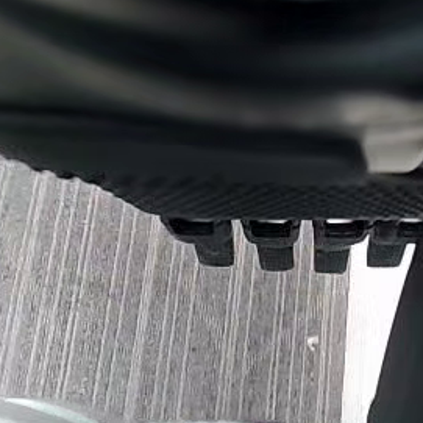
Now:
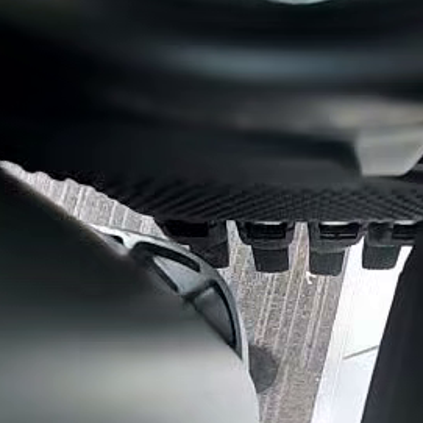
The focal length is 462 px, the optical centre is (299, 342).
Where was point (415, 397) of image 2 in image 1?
on the gripper
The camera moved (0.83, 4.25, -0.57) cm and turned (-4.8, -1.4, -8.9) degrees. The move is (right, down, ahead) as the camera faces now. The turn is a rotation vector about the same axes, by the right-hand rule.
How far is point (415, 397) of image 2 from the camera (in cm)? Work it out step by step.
Match in image 1: it moves with the camera, so can't triangulate
Depth by eye ≈ 6.0 cm
